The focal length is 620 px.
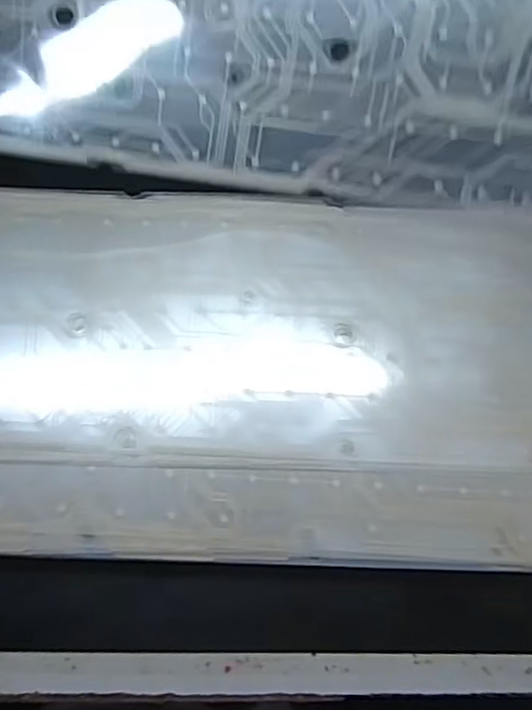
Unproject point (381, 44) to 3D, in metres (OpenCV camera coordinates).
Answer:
(0.048, -0.135, 0.284)

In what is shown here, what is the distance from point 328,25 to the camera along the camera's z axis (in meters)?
0.283

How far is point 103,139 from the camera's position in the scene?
0.290 metres

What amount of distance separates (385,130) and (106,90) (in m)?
0.129

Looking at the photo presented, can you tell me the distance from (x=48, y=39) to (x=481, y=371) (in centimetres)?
25.2

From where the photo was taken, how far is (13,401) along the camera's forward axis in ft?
0.899

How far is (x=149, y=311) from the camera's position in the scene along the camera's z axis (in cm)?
29.2

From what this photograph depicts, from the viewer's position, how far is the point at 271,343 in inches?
11.56

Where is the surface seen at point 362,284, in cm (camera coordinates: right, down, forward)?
(4.4, -3.3, 30.4)

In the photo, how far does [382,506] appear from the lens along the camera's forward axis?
0.286 metres

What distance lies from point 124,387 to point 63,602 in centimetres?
11.8

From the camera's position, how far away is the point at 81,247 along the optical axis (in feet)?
0.972

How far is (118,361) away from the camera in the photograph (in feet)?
0.931

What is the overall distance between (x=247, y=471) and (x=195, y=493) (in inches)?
1.01

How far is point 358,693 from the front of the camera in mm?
302

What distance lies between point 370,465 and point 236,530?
0.067 meters

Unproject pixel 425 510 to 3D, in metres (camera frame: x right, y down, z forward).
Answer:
(0.070, 0.071, 0.287)

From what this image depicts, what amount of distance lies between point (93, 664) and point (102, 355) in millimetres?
153
